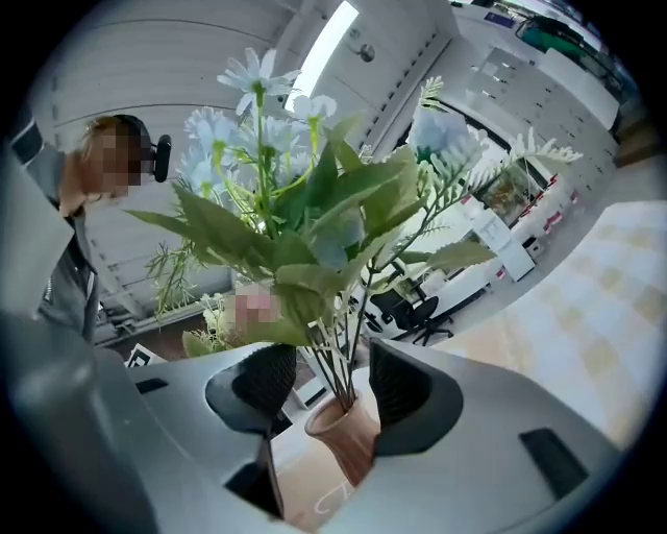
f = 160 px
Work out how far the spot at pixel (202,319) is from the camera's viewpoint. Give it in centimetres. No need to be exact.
It's 238 cm away.
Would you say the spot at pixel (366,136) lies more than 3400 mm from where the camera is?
No.
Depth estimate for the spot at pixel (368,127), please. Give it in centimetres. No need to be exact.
Close to 201 cm.
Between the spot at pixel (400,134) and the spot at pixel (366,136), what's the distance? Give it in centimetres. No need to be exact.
Estimated: 60 cm.
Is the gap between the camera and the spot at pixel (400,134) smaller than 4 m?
Yes.
